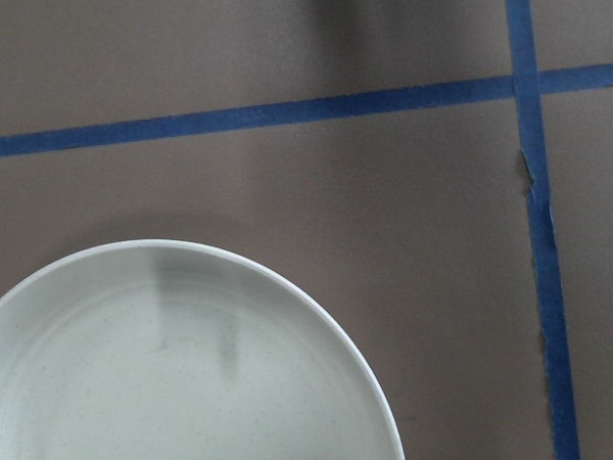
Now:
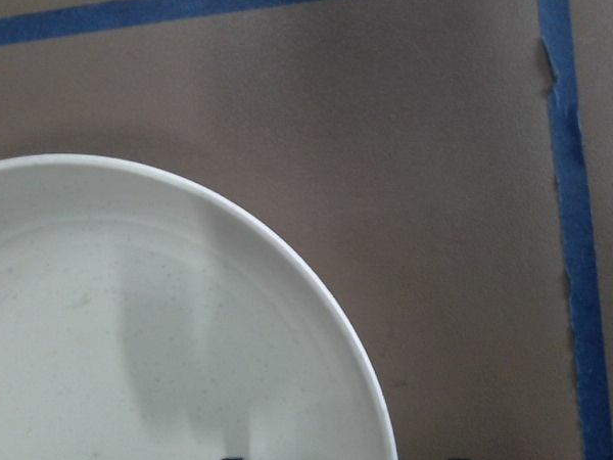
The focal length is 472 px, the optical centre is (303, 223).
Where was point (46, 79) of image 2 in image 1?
[137, 171]
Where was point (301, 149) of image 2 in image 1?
[334, 231]
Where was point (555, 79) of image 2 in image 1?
[532, 181]
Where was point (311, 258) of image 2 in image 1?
[340, 316]
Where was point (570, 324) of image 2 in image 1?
[546, 374]
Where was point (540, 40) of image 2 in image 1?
[520, 151]
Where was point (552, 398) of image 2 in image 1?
[531, 433]
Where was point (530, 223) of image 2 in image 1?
[513, 293]
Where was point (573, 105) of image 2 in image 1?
[546, 202]
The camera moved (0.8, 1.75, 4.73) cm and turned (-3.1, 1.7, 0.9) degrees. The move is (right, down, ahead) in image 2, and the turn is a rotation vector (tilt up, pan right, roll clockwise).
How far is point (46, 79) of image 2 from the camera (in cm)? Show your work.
Same point in image 1: (137, 171)
Lens distortion: small
Without the rotation = (137, 171) rotated by (3.1, -1.7, -0.9) degrees = (119, 147)
Disparity in x = 119 - 46 = 73 px
Pixels from centre = 119 - 303 = -184 px
Depth = (focal length * move right - pixels from centre * move ahead) / disparity = (472 * 0.8 - (-184) * 4.73) / 73 = (377.6 - (-870.32)) / 73 = 1247.92 / 73 = 17.1 cm
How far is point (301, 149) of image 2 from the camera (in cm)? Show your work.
Same point in image 1: (334, 231)
Lens distortion: small
Without the rotation = (334, 231) rotated by (3.1, -1.7, -0.9) degrees = (320, 205)
Disparity in y = 205 - 149 = 56 px
Pixels from centre = 205 - 223 = -18 px
Depth = (focal length * move down - pixels from centre * move ahead) / disparity = (472 * 1.75 - (-18) * 4.73) / 56 = (826 - (-85.14)) / 56 = 911.14 / 56 = 16.3 cm
